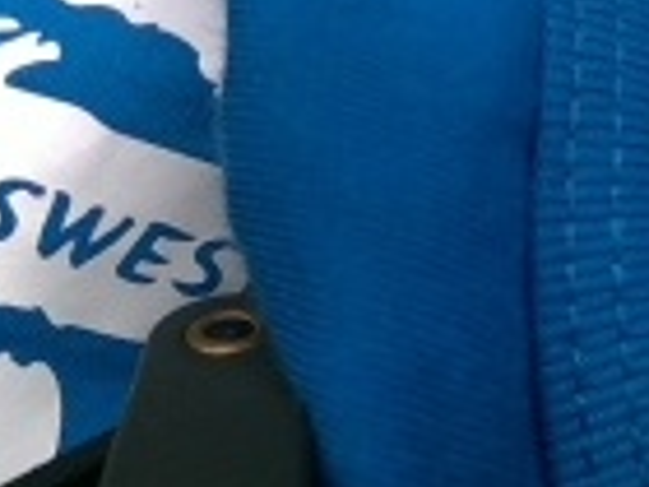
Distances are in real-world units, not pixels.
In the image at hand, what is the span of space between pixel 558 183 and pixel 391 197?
0.012 metres

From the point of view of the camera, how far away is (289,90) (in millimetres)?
69

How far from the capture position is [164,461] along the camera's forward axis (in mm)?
64

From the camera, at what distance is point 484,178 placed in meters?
0.070

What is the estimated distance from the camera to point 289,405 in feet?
0.228

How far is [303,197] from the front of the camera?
0.227 feet

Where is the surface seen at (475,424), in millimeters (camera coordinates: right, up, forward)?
(10, -12, 68)

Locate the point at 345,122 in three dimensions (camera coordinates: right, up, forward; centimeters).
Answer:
(0.2, 0.8, 6.9)

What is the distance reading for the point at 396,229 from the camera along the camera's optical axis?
2.71 inches

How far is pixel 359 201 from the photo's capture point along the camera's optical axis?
6.9 cm

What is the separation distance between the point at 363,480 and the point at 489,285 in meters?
0.015

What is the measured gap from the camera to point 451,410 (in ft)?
0.222

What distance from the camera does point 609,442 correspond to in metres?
0.065

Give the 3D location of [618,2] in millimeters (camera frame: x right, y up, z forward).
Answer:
(21, 17, 69)
